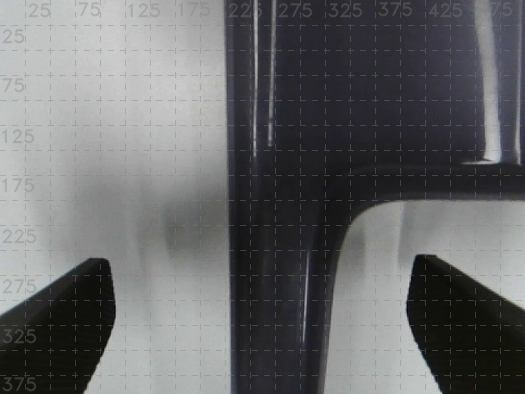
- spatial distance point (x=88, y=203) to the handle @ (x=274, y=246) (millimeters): 58
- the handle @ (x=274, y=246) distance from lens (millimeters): 156
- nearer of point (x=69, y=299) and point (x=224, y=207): point (x=69, y=299)
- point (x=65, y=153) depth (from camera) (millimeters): 146
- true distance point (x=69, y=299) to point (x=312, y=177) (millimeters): 76
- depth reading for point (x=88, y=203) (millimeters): 152
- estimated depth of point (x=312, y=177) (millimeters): 147
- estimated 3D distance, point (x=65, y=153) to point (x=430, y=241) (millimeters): 114
